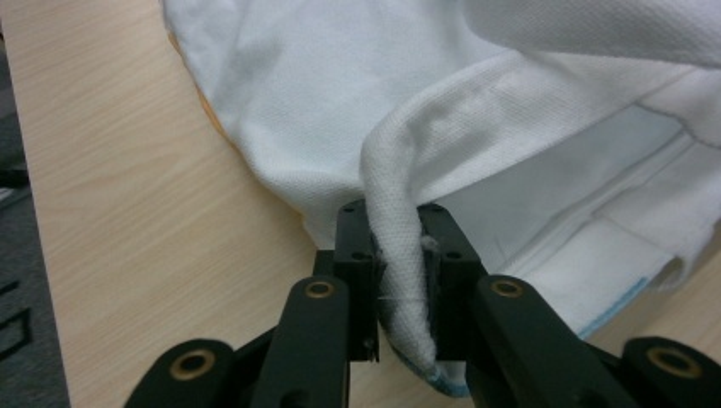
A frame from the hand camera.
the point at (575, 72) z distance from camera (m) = 0.114
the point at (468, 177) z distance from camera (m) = 0.119
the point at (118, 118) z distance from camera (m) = 0.231
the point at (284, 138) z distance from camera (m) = 0.172
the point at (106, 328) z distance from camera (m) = 0.158
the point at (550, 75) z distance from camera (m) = 0.111
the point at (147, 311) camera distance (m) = 0.160
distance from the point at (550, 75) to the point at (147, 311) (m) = 0.180
